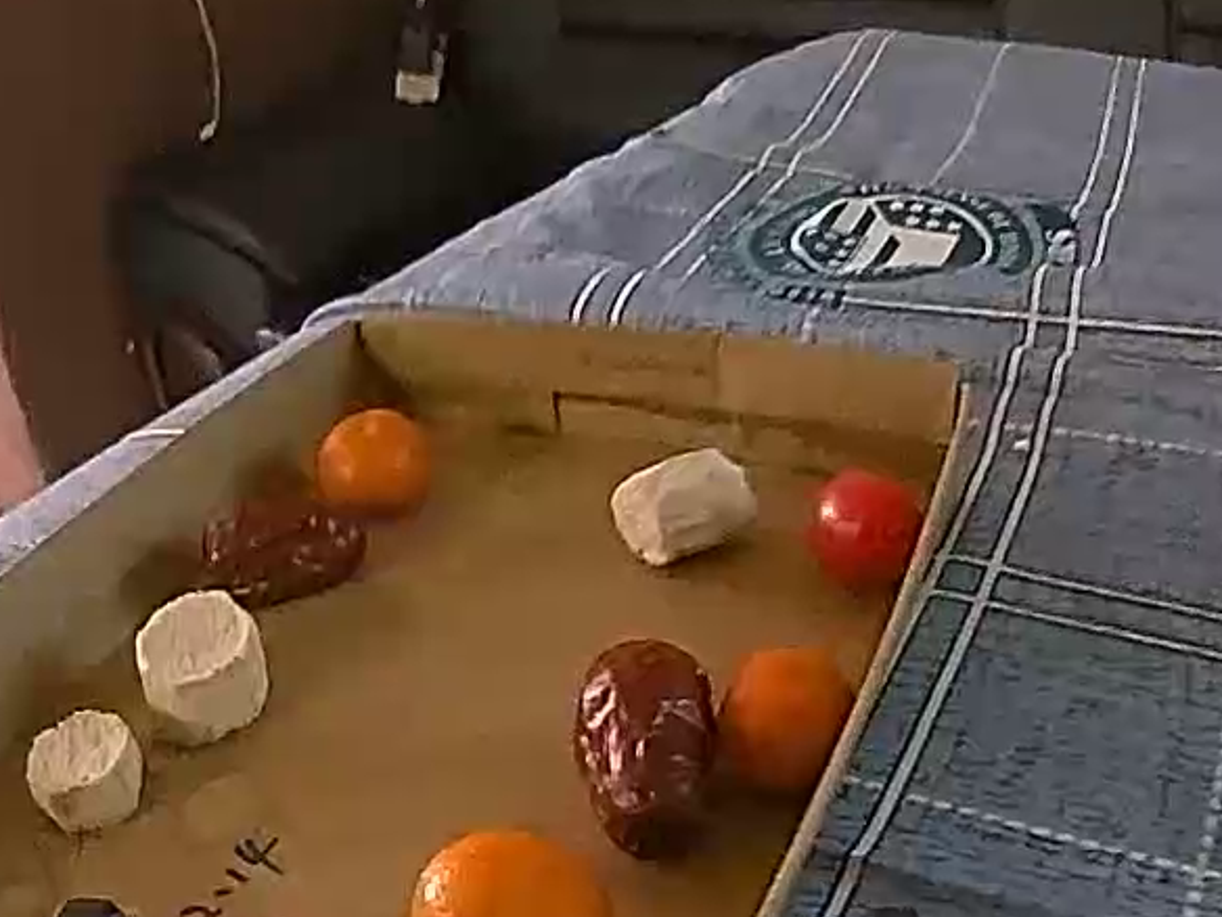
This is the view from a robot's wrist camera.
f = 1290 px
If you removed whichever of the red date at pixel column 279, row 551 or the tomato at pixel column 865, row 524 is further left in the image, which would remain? the tomato
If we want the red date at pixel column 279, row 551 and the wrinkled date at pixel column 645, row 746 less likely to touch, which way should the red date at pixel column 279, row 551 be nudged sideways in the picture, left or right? left
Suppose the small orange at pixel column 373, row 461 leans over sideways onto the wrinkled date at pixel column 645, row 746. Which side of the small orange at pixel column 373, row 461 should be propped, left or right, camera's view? right
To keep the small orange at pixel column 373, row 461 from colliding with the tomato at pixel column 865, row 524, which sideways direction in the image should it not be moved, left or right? right
